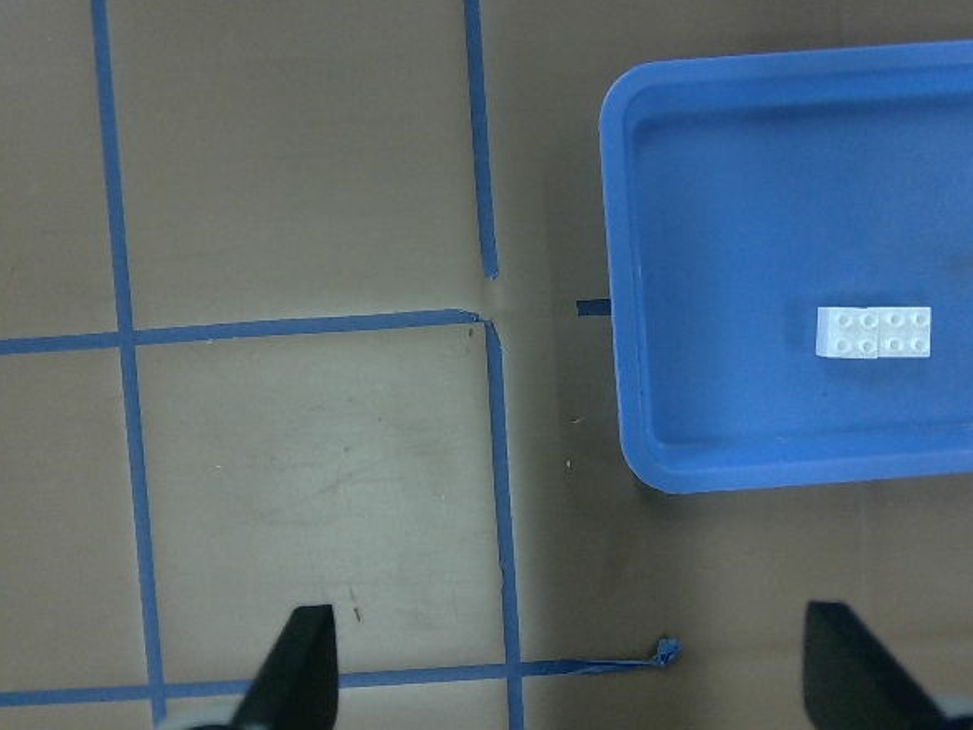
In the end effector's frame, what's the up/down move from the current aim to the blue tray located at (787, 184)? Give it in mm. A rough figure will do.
120 mm up
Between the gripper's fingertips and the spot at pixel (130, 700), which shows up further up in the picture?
the gripper's fingertips
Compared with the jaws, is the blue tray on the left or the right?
right
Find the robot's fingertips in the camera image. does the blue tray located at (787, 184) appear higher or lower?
higher
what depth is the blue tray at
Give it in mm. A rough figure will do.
~496 mm
